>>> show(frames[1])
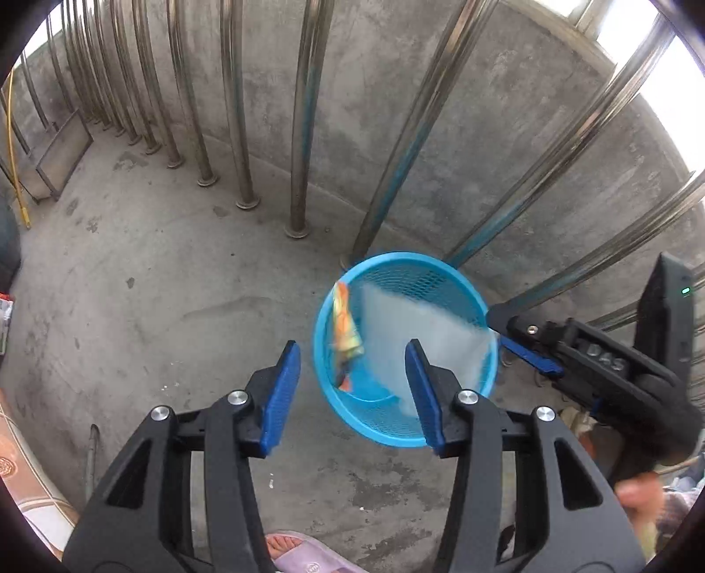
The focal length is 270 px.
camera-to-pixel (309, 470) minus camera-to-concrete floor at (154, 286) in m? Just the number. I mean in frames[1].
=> -0.065
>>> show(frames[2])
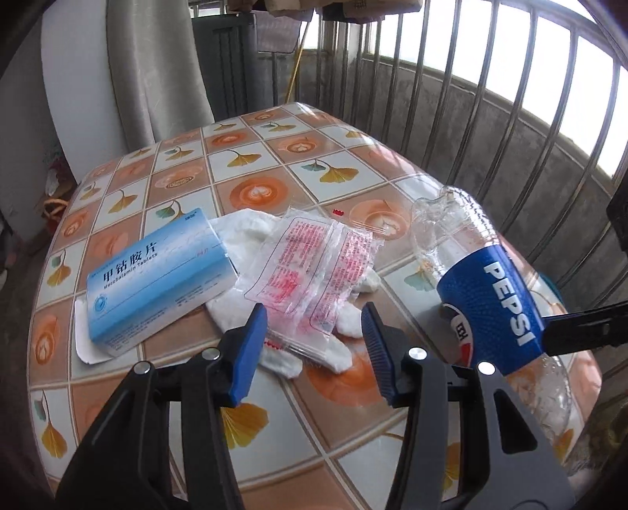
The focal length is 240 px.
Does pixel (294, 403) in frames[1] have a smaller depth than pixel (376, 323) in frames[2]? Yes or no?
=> no
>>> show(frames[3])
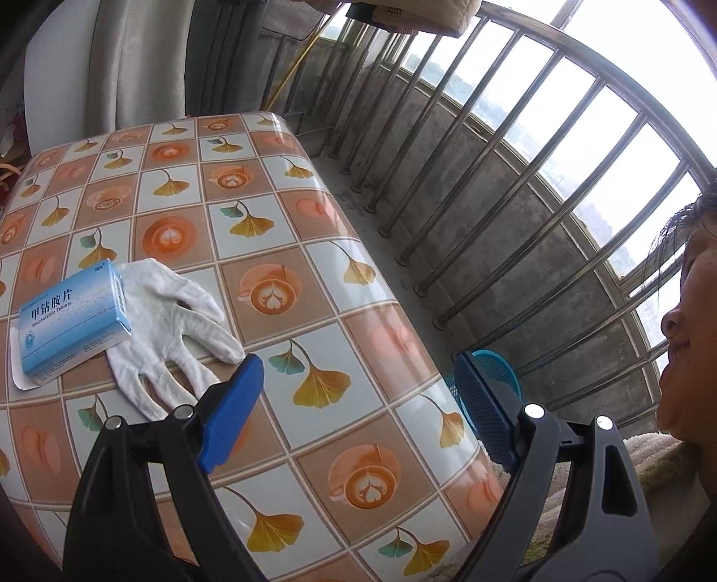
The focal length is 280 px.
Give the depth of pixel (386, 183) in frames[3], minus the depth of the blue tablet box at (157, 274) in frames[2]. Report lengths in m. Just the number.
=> 1.006
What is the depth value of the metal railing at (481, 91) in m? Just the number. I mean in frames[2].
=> 0.546
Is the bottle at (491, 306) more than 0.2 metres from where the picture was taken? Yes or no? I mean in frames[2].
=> no
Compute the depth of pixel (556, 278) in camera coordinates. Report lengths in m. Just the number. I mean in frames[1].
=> 0.327
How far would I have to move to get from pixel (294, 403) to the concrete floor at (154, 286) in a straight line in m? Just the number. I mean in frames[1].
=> 0.399
